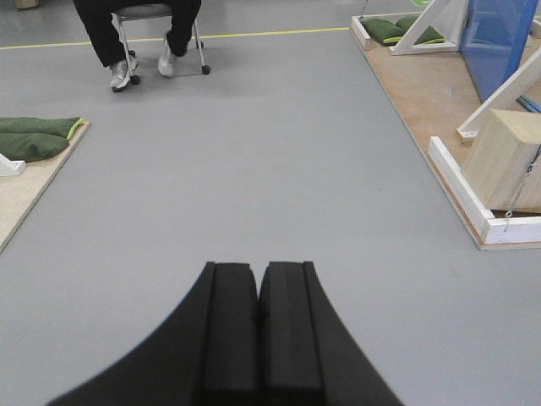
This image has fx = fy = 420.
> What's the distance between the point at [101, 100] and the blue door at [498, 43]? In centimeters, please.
They're about 206.1 centimeters apart.
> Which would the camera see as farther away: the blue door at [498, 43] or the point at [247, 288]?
The blue door at [498, 43] is deeper.
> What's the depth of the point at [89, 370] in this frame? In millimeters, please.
Its depth is about 1057 millimeters.
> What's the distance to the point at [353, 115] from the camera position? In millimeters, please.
Estimated at 2107 millimeters.
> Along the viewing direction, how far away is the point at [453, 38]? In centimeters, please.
I'd estimate 269.4 centimeters.
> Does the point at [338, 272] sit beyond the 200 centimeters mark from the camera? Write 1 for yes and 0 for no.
0
